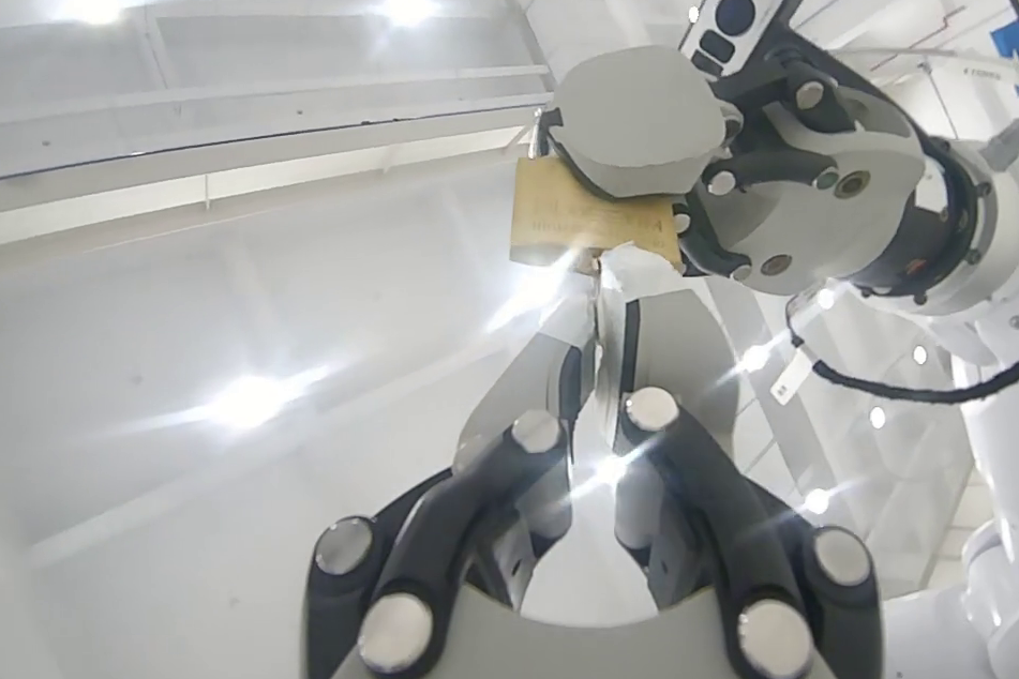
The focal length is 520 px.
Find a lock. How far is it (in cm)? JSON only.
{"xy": [565, 217], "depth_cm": 17.0}
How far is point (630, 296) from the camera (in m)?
0.120
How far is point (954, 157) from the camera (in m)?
0.251
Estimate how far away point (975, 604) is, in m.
0.327
